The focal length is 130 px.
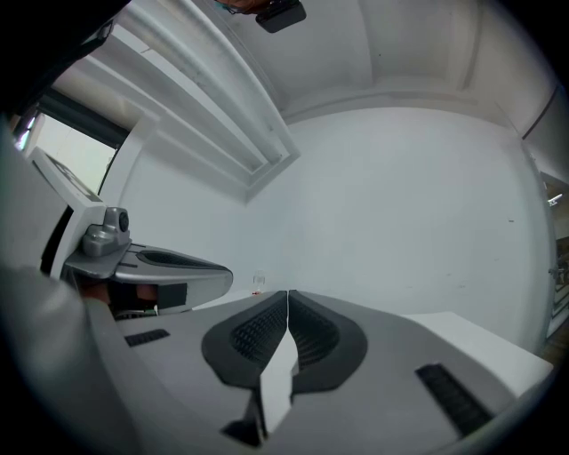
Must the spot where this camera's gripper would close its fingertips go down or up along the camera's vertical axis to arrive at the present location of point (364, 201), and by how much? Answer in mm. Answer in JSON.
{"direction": "up", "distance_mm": 212}

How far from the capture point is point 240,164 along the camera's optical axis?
1268mm

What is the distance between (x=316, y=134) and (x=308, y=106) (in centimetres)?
89.5

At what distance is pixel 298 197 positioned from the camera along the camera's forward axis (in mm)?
1066

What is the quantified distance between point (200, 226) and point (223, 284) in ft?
3.156

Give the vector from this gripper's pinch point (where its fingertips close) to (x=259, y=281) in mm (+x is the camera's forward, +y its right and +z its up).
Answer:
(388, -97, -167)

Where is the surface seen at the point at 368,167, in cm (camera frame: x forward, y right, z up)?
(86.1, 61.0, 42.4)

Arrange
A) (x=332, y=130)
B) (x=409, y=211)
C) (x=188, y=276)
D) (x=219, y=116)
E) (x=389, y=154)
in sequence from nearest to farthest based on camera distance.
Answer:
(x=188, y=276), (x=409, y=211), (x=389, y=154), (x=219, y=116), (x=332, y=130)

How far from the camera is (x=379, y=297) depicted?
2.142 feet

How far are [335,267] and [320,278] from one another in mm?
126

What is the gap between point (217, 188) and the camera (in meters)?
1.054

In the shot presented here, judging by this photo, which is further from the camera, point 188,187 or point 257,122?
point 257,122

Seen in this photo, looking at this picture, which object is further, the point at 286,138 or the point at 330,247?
the point at 286,138

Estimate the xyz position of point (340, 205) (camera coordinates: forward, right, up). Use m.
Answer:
(0.897, 0.384, 0.133)

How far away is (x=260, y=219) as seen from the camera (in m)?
1.183

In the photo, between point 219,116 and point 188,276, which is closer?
point 188,276

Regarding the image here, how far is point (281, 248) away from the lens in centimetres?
102.5

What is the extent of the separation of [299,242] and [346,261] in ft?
1.157

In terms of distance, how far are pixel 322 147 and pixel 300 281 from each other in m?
1.128

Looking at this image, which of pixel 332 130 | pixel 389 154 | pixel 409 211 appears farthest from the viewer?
pixel 332 130

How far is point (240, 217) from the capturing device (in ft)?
4.111

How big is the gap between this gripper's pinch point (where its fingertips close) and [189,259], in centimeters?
9.0

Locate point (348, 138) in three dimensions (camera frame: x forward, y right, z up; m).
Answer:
(0.988, 0.538, 0.752)

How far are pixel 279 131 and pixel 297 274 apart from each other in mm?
1102

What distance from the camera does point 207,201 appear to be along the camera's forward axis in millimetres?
964

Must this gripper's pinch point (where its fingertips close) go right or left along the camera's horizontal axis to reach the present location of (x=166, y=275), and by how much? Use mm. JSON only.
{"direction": "left", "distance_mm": 74}

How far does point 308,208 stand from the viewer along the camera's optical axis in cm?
100.2
